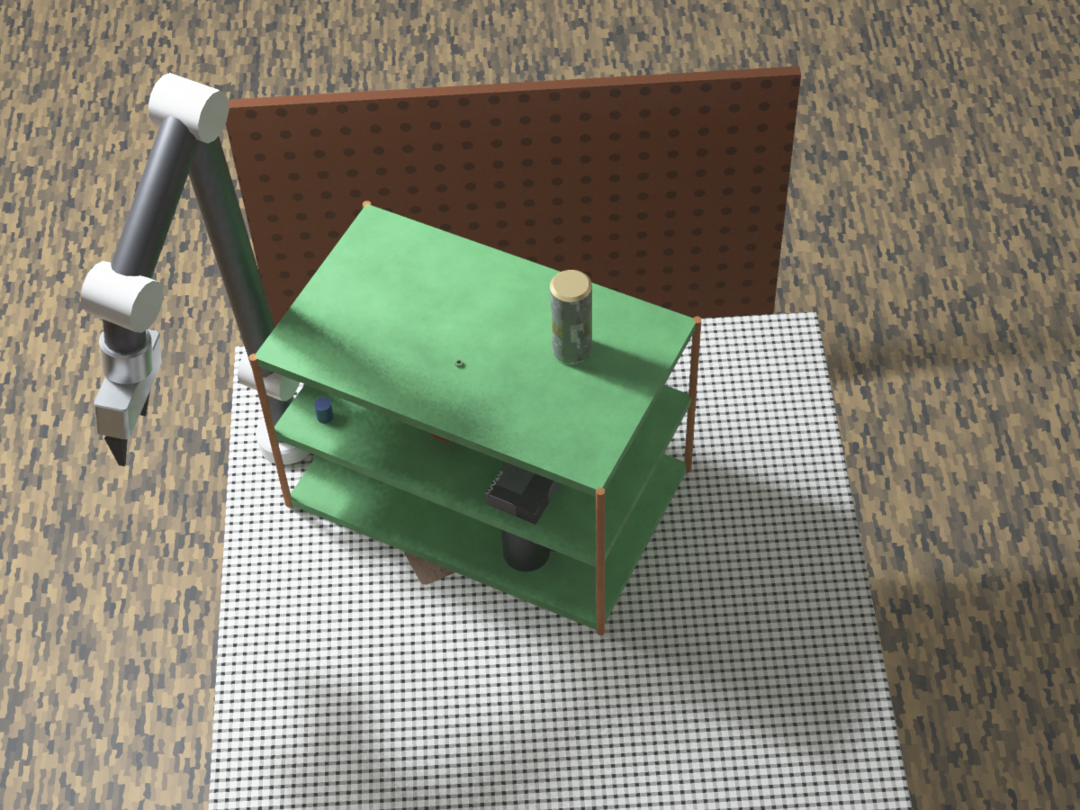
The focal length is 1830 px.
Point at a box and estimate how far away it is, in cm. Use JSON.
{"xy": [520, 492], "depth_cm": 244.0}
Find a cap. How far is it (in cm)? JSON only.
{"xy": [323, 410], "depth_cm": 253.1}
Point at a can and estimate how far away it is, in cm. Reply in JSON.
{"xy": [571, 316], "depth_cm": 231.3}
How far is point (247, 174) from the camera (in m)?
3.08
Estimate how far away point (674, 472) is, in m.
2.69
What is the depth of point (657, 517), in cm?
264.2
